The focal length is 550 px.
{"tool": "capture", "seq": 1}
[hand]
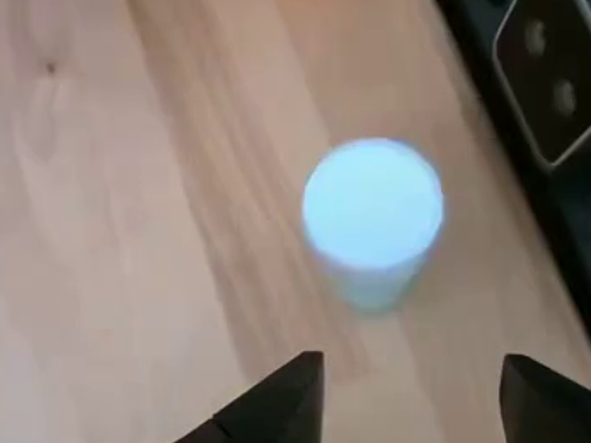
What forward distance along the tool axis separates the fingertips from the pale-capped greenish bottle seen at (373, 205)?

0.5 centimeters.

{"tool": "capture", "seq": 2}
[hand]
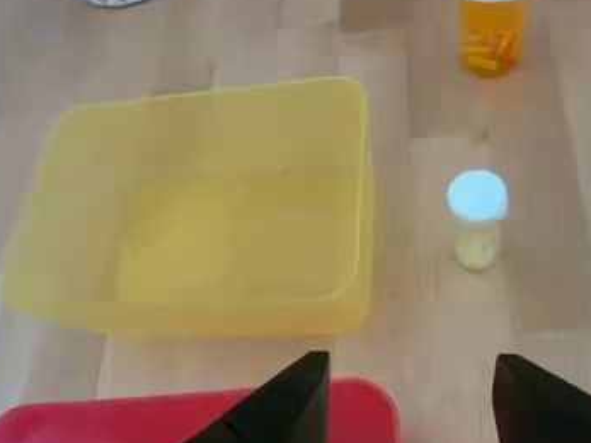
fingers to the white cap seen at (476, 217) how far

15.3 centimeters.

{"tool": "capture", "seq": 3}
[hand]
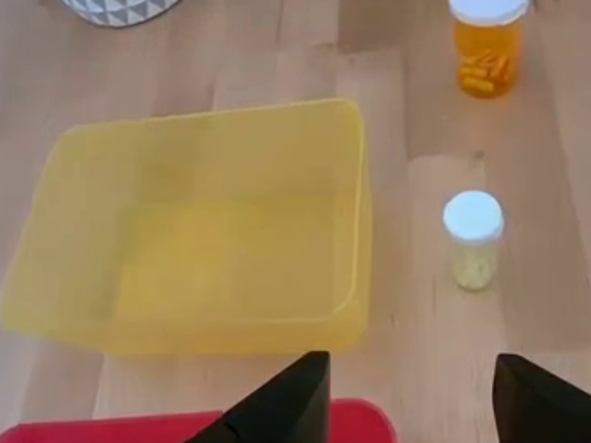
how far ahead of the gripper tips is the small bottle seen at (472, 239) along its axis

14.9 centimeters.

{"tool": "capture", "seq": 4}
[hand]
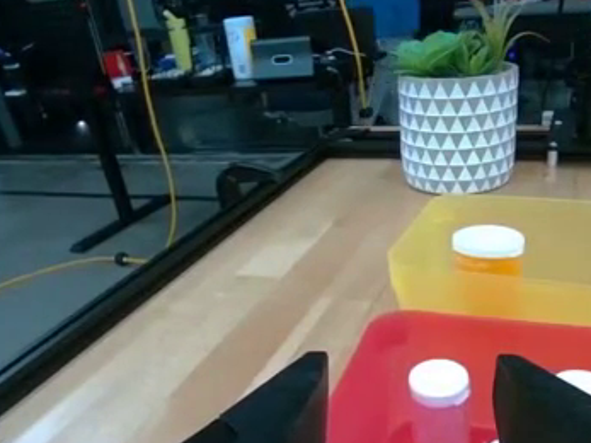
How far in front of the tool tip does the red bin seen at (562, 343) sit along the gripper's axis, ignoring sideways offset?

14.5 centimeters.

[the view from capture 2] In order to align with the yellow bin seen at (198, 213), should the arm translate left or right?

Left.

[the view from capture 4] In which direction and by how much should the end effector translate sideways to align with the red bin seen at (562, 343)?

Right by 8.5 centimeters.

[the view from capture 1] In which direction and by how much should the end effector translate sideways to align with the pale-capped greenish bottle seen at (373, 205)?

Left by 0.8 centimeters.

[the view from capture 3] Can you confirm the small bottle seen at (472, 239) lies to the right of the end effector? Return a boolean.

True

